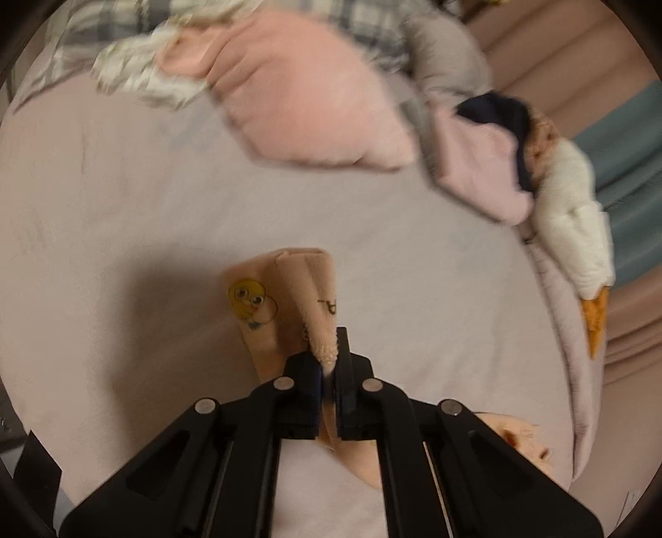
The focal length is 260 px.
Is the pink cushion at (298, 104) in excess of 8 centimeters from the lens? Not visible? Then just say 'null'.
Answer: yes
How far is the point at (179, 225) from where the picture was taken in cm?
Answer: 14.5 centimeters
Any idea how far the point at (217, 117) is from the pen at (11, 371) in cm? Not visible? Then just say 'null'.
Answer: null
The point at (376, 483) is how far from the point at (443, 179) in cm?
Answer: 32.8 centimeters
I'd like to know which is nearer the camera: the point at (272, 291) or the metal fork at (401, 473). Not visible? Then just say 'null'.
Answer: null
